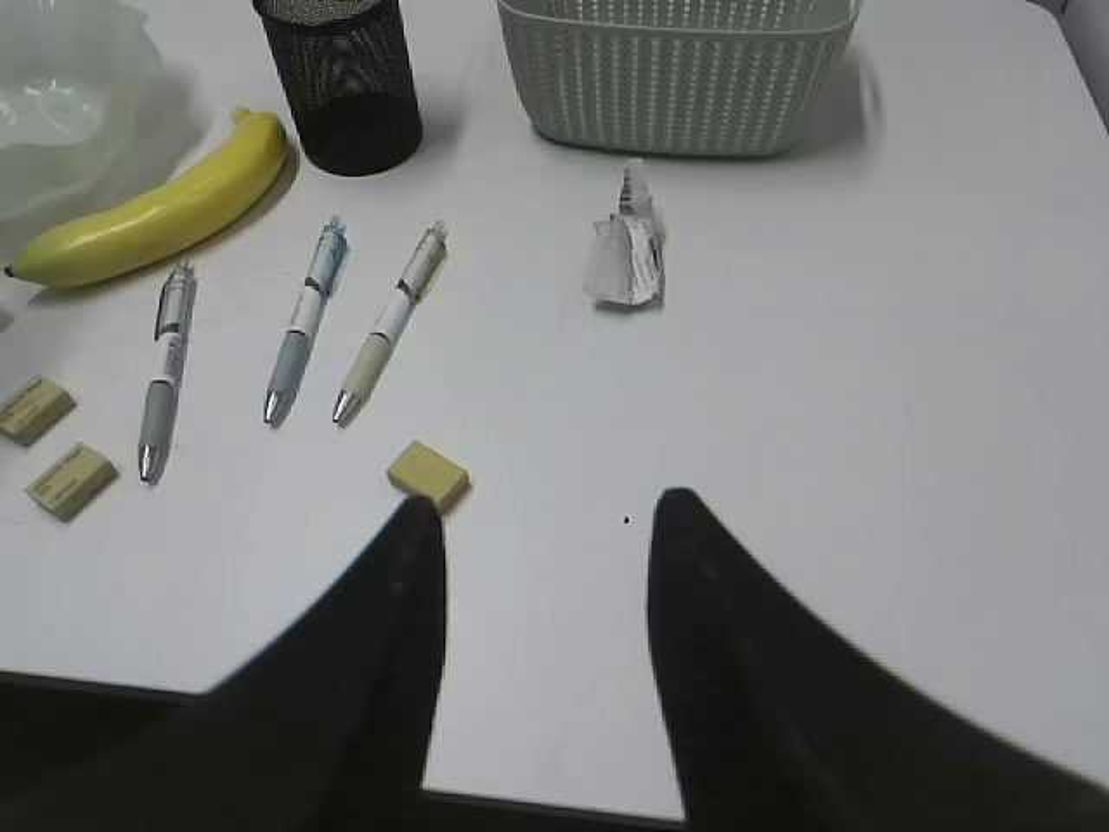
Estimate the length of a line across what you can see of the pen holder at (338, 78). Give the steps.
Actual size ~ 7.5 cm
Opposite edges: (285, 92), (411, 69)
Size in pixels = sqrt((411 - 285)**2 + (92 - 69)**2) = 128 px
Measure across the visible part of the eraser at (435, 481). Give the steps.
Actual size ~ 3.5 cm
Opposite edges: (397, 458), (462, 497)
Size in pixels = sqrt((462 - 397)**2 + (497 - 458)**2) = 76 px
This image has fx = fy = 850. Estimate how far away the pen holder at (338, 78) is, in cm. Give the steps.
Distance from the camera = focal length * actual size / size in pixels = 850 * 7.5 / 128 = 49.8 cm
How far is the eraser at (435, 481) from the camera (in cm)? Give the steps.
Distance from the camera = focal length * actual size / size in pixels = 850 * 3.5 / 76 = 39.1 cm
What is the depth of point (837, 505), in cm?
37.5
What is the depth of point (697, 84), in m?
0.477
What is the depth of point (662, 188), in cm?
51.5
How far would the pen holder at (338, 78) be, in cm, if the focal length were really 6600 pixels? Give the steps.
Distance from the camera = focal length * actual size / size in pixels = 6600 * 7.5 / 128 = 386.7 cm
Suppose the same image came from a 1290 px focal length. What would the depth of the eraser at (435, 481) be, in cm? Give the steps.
Distance from the camera = focal length * actual size / size in pixels = 1290 * 3.5 / 76 = 59.4 cm
